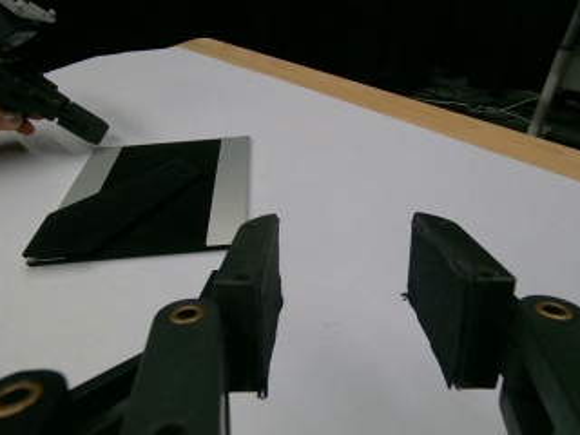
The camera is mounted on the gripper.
How far does the camera sit from pixel [245, 93]?
roughly 496 mm

Pixel [551, 321] or pixel [240, 77]: which one is farther away from the camera?
pixel [240, 77]

What's the depth of pixel [323, 281] in this frame?
roughly 267 mm

